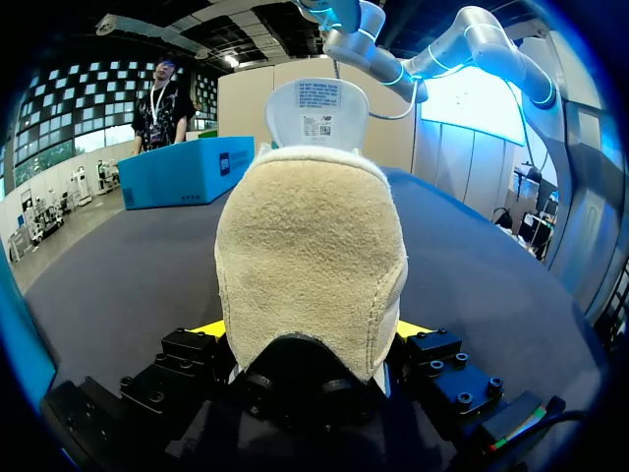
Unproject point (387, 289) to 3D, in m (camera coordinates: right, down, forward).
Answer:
(0.025, 0.016, 0.064)

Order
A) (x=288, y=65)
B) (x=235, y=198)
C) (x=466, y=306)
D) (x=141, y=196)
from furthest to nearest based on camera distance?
(x=288, y=65) → (x=141, y=196) → (x=466, y=306) → (x=235, y=198)

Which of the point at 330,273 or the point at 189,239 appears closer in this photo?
the point at 330,273

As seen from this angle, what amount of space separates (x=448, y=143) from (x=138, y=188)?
8.250 ft

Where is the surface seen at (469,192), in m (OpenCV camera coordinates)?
(1.890, -0.588, 1.937)

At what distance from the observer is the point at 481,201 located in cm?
194.7

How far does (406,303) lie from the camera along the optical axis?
16.2cm

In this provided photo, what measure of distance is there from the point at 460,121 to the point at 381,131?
2.752 ft

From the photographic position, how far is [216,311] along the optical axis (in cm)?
15.2

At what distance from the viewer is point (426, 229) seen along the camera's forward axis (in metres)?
0.30

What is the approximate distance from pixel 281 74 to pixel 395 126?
4.730 feet

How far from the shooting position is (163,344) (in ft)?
0.21

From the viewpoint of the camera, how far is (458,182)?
1901 millimetres

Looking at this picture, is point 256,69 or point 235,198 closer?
point 235,198

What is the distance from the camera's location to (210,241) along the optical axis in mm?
257

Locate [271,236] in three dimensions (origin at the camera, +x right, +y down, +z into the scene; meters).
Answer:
(-0.012, -0.001, 0.061)

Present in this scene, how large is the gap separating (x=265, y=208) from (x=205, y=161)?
1.298 feet

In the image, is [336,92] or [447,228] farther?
[447,228]

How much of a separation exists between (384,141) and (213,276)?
2177 millimetres

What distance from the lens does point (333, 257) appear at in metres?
0.06

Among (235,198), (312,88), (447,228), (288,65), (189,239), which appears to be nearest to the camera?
(235,198)

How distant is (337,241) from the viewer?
6.0 centimetres

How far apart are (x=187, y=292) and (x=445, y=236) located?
350mm
